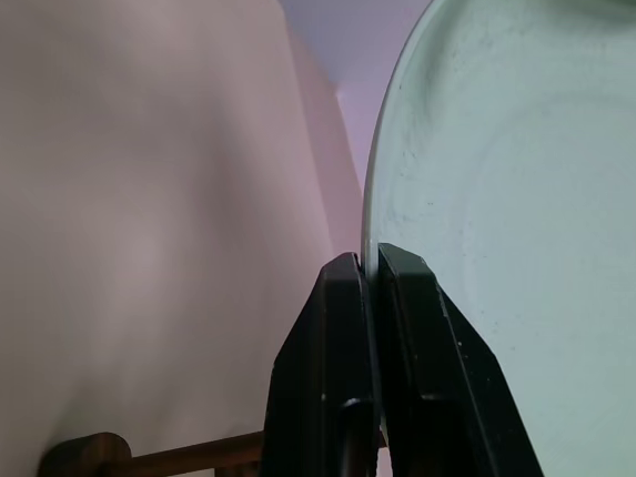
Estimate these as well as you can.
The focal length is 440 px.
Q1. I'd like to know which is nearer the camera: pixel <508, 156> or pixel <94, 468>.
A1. Pixel <508, 156>

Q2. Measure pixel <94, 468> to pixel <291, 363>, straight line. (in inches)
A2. 6 inches

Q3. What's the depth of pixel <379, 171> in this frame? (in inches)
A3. 4 inches

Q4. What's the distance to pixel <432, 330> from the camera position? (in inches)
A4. 3 inches

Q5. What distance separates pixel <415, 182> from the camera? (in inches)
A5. 4 inches

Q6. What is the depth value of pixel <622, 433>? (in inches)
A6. 5 inches

